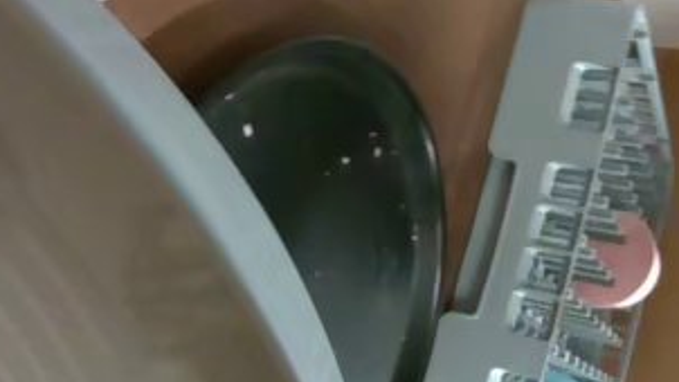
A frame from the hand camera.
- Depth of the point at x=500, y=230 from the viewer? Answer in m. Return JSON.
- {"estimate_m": 0.649}
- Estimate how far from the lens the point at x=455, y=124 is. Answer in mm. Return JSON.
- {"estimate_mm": 609}
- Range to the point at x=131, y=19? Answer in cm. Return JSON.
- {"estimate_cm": 31.4}
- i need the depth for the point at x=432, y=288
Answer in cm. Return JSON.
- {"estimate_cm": 59.2}
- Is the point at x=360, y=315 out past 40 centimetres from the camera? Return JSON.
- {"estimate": true}
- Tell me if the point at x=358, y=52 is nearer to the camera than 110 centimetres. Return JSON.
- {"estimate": true}
